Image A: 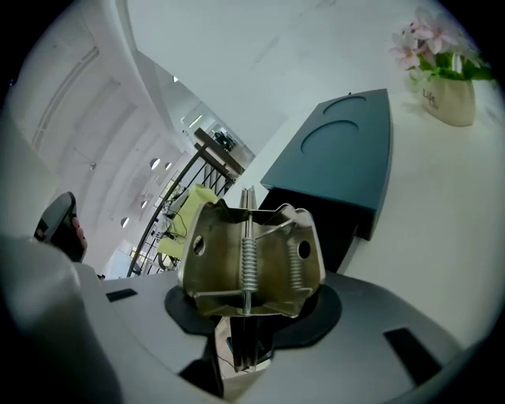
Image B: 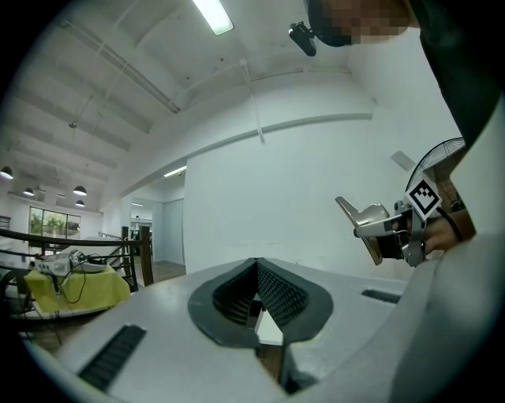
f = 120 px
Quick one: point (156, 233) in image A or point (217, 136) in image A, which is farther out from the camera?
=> Point (217, 136) in image A.
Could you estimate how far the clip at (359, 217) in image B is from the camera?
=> 0.22m.
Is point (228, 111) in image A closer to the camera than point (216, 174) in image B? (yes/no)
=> Yes.
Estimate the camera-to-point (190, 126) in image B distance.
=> 1.55m.
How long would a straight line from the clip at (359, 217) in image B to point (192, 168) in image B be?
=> 1.63m.
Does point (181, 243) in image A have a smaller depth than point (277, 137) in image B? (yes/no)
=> No.
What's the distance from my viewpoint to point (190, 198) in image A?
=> 1.42m.
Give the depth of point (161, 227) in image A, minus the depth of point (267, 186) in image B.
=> 0.24m.
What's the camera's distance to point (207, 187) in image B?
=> 1.26m.
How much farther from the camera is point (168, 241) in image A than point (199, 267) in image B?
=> 0.24m.
